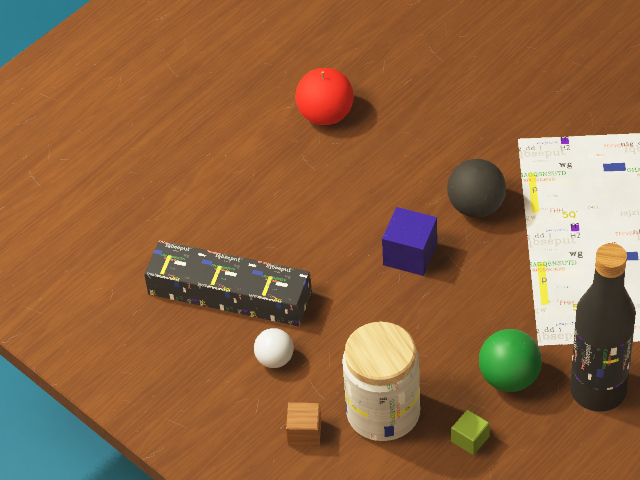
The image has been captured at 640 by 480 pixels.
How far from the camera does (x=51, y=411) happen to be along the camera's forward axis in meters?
2.92

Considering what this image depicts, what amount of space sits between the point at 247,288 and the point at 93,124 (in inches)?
13.62

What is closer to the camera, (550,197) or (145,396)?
(145,396)

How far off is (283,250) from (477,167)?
0.782 ft

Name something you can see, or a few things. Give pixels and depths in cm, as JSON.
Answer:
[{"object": "ball", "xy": [273, 348], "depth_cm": 217.3}, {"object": "cube", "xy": [470, 432], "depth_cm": 210.5}]

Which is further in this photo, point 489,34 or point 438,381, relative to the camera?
point 489,34

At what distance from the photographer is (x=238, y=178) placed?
7.785 feet

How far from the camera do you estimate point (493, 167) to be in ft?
7.50

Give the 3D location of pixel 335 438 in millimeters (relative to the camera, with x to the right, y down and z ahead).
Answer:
(16, 209, 2144)

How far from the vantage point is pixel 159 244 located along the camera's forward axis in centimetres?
226.8

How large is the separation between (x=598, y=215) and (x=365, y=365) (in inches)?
15.80

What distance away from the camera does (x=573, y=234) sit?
229.5 cm

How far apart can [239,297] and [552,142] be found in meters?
0.43

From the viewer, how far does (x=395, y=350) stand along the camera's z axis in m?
2.07

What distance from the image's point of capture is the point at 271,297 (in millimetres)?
2214

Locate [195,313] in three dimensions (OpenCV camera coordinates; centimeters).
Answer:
(-13.8, 8.2, 225.5)

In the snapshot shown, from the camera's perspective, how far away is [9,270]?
2307 mm

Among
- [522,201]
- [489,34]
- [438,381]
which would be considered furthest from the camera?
[489,34]
